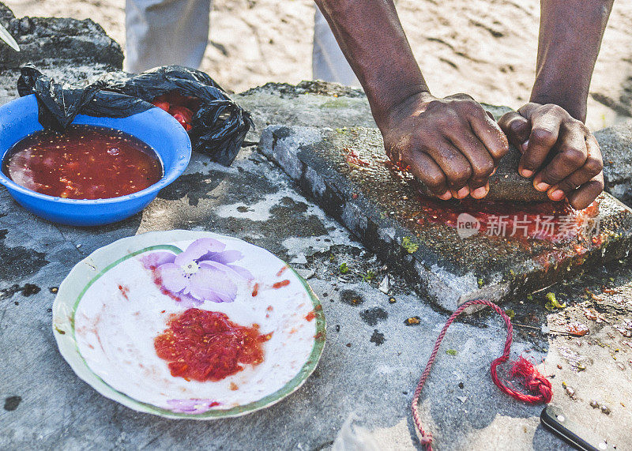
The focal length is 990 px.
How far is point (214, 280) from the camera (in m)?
1.083
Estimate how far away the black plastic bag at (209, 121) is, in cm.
140.5
